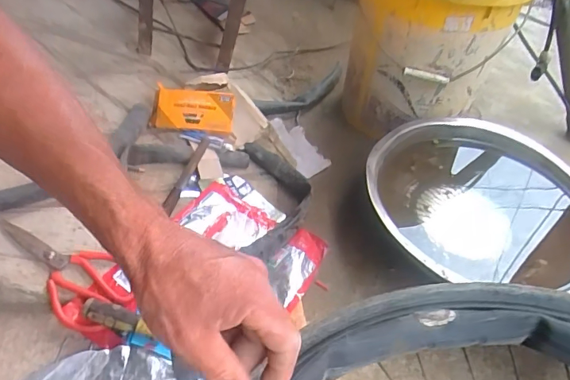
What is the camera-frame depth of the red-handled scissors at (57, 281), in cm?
59.3
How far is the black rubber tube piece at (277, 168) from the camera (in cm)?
81.8
